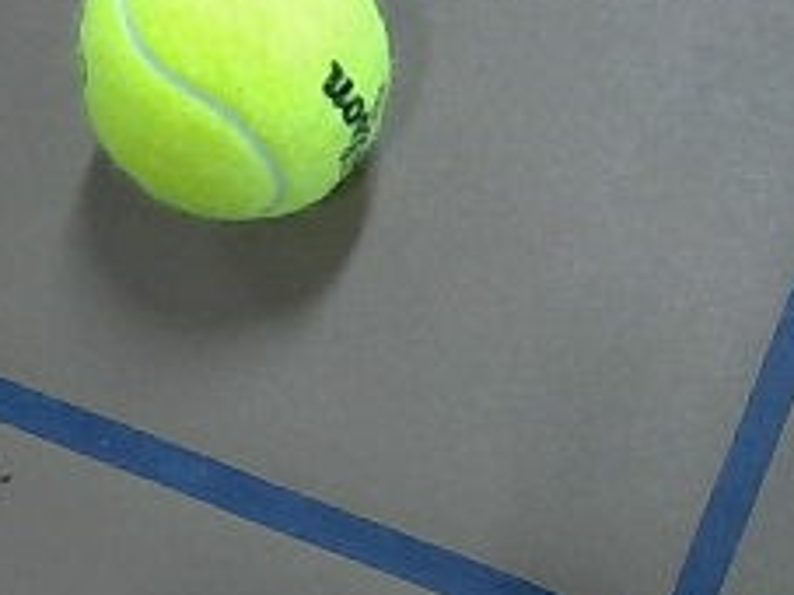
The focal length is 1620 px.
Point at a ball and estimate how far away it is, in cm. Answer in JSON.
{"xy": [232, 26], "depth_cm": 32.7}
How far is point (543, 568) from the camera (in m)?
0.370
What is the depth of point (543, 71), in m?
0.392
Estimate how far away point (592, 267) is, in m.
0.383
